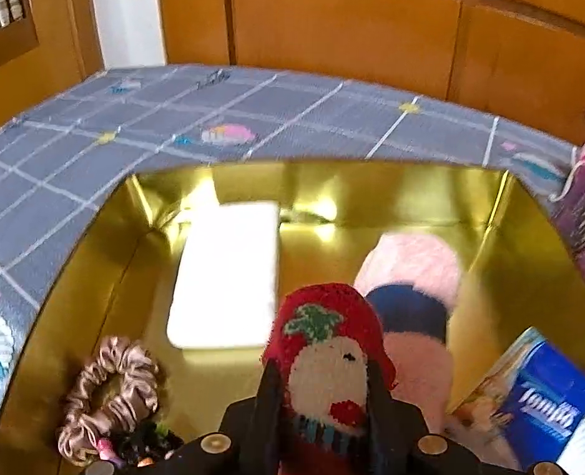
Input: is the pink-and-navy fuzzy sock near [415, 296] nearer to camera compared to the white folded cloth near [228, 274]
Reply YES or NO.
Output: YES.
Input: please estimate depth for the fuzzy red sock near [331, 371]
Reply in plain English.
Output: The camera is 103 millimeters from the fuzzy red sock near [331, 371].
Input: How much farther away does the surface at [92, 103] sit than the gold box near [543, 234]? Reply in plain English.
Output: It's 357 millimeters deeper.
